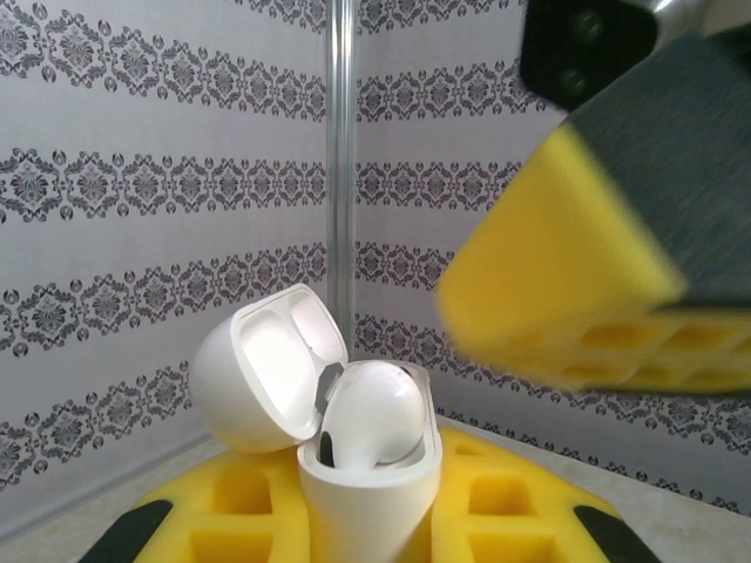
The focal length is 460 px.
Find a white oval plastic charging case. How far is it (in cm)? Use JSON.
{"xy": [275, 352], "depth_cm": 7.5}
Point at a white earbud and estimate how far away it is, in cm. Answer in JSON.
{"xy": [373, 416], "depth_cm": 6.7}
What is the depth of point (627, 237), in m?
0.063
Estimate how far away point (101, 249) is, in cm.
51.3
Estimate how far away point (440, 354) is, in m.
0.760
